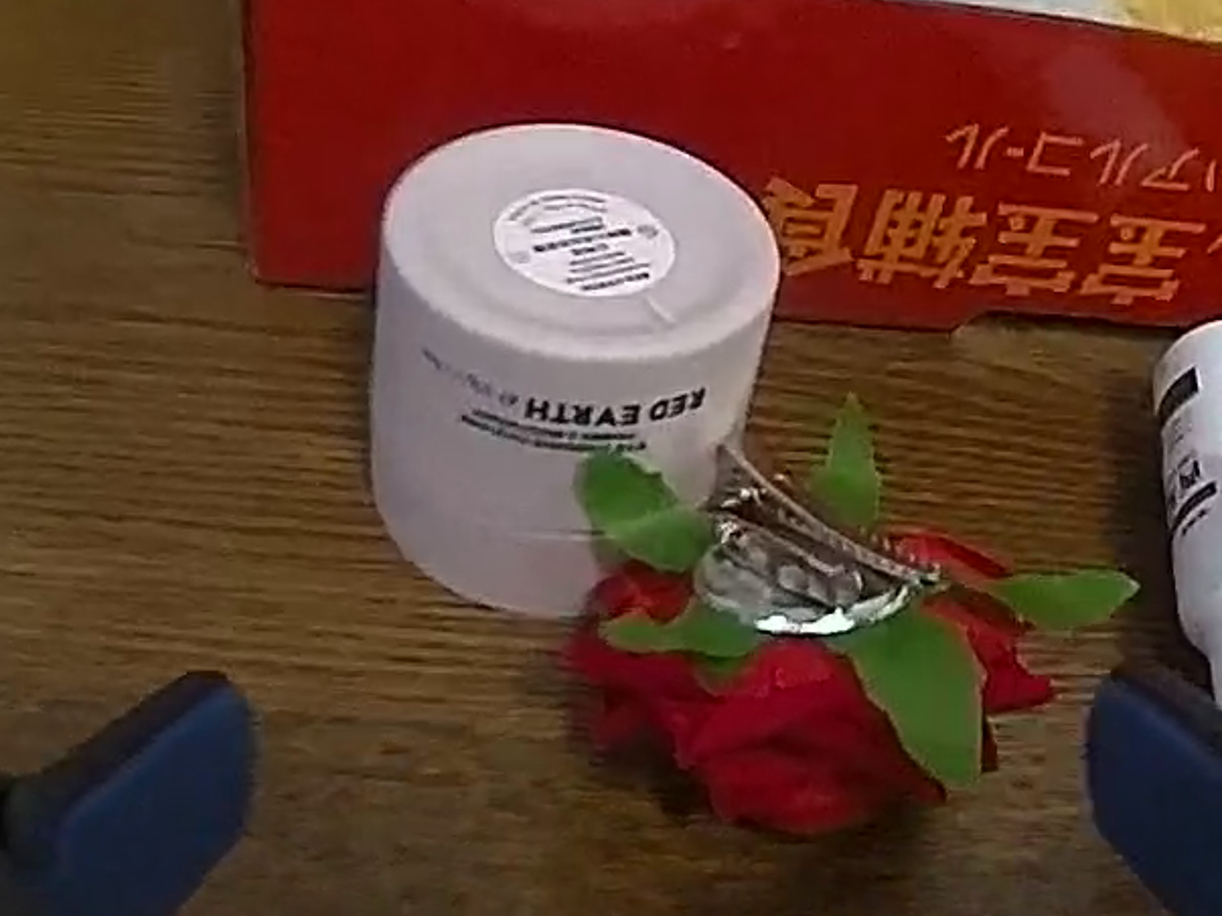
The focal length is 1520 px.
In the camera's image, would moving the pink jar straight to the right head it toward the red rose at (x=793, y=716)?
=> yes
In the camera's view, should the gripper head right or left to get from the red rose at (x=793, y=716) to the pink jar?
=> left
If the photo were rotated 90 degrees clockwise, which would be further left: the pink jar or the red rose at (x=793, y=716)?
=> the red rose
